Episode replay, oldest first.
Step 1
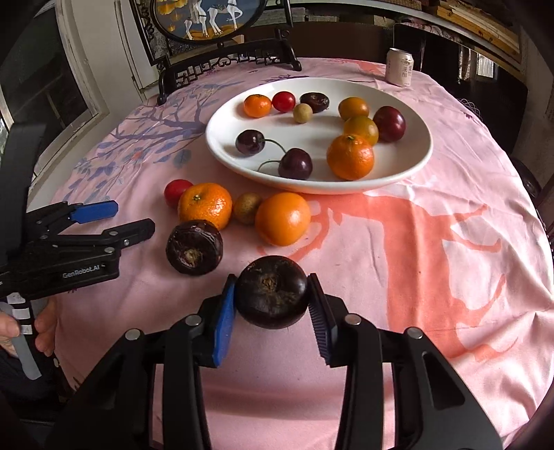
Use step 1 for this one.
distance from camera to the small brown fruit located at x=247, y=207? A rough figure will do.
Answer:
156 mm.
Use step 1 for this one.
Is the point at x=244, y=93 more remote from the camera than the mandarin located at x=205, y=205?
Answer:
Yes.
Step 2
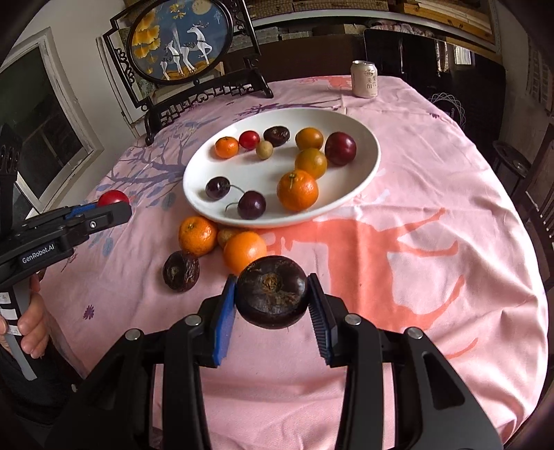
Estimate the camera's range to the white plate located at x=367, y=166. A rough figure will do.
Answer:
213 mm.
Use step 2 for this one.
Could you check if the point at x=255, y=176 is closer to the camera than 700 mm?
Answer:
Yes.
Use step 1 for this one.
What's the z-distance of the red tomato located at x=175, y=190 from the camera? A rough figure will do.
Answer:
175 mm.
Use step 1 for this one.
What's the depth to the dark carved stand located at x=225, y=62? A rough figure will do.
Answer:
458 mm.
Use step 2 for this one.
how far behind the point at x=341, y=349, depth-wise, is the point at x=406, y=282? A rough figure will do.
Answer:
84 mm.
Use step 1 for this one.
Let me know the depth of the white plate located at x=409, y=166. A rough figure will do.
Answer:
151 mm.
